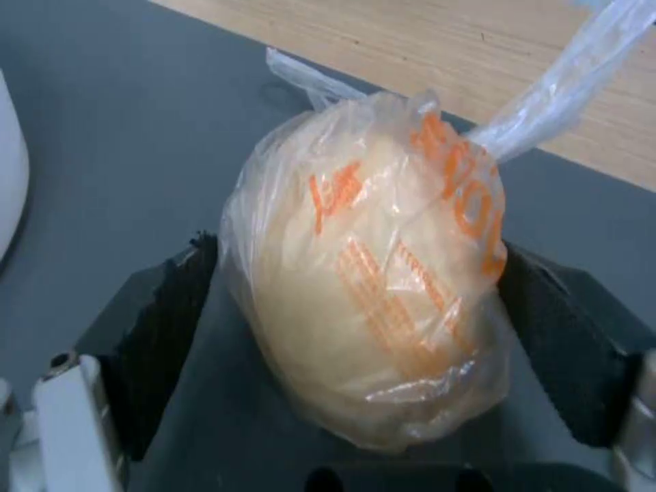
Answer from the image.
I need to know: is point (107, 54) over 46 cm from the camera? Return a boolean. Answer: False
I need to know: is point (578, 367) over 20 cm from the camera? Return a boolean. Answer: False
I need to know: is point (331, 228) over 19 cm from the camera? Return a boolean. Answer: False
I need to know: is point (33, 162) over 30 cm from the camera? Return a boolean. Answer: False
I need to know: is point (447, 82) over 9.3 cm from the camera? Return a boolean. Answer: True
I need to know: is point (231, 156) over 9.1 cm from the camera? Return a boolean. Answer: True
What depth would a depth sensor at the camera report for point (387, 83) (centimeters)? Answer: Around 20.9 cm.
